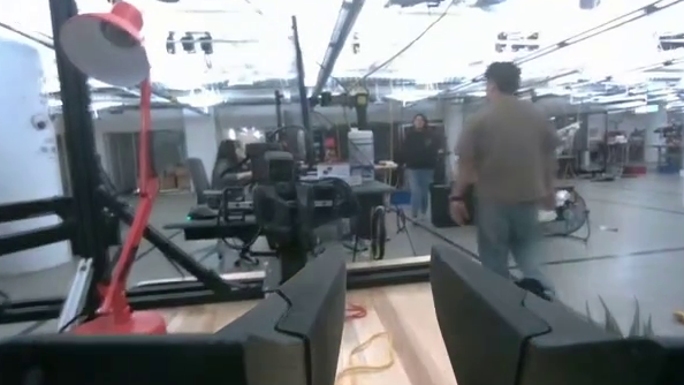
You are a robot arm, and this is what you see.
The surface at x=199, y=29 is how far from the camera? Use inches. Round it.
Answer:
191 in
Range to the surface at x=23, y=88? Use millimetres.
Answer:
3514 mm
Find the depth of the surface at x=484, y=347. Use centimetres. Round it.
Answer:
7 cm
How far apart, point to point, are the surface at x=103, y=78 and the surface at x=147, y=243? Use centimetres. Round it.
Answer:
29 cm
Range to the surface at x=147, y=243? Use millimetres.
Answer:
702 mm
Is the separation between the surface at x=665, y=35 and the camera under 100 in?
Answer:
No
